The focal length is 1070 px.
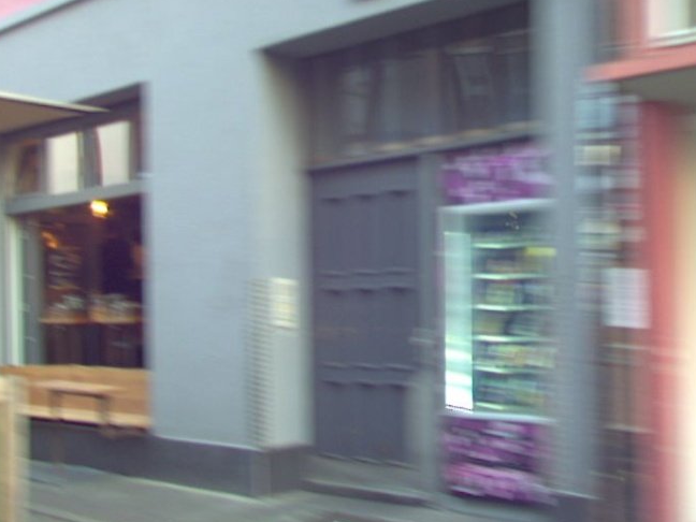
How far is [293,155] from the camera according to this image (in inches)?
314

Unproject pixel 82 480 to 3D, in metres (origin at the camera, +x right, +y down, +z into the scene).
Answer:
(-2.24, 1.80, 8.98)

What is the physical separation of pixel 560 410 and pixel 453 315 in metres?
1.33

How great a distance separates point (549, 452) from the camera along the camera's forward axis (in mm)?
5839

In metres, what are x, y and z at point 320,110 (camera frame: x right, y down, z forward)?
(-0.21, -1.13, 8.40)

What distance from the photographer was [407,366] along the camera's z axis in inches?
289

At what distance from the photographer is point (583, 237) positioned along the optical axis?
5.78m

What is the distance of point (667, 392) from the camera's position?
210 inches

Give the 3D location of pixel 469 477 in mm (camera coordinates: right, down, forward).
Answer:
(780, 1347, 6772)

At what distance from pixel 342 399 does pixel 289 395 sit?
0.39m

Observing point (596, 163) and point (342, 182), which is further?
point (342, 182)

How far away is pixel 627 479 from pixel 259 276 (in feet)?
10.7

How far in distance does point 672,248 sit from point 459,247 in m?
1.90

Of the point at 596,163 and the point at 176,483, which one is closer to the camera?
the point at 596,163

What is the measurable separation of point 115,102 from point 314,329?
115 inches

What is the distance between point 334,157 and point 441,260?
1.26 metres

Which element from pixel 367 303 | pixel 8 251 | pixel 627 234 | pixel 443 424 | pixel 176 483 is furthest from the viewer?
pixel 8 251

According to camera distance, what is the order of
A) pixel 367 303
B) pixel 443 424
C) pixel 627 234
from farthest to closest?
1. pixel 367 303
2. pixel 443 424
3. pixel 627 234

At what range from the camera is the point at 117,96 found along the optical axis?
30.1 ft

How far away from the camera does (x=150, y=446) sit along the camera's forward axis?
8.56 m

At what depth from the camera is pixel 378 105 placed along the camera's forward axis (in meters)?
8.87

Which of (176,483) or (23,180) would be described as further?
(23,180)

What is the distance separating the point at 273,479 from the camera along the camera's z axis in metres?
7.62
